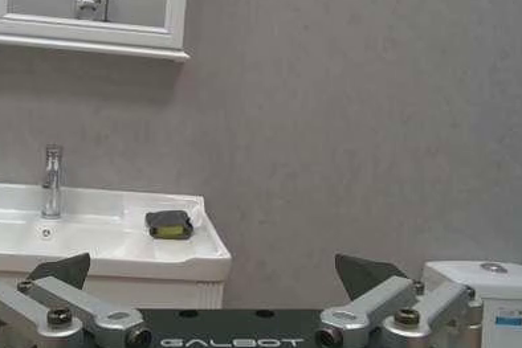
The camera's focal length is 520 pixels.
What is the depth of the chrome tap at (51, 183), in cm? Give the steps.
Real size ≈ 17.6 cm
Edges: (50, 219), (53, 144)
Apparent size = √((53 - 50)² + (219 - 144)²) = 75 px
Depth = focal length × real size / apparent size = 520 × 17.6 / 75 = 122.0 cm
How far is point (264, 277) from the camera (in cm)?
134.0
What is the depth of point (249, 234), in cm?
132.3
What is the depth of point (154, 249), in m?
0.97
